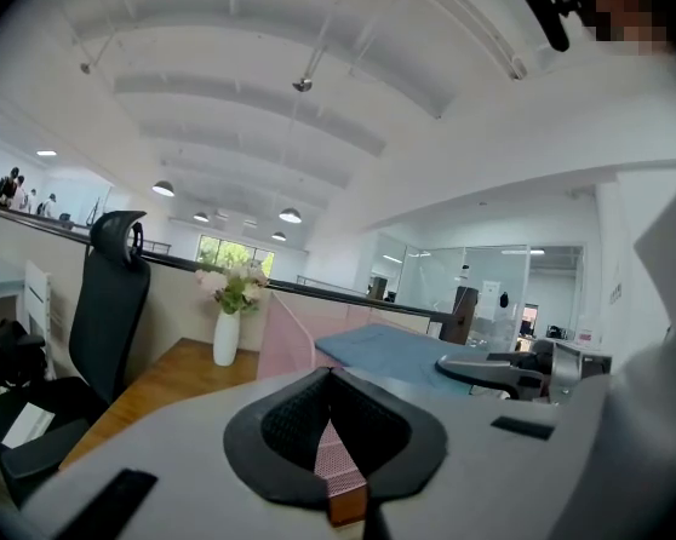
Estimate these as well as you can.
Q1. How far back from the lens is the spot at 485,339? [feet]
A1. Approximately 8.3ft.

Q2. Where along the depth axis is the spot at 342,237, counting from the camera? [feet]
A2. Approximately 14.8ft.

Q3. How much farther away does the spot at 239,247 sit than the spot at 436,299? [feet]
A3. Approximately 4.9ft.

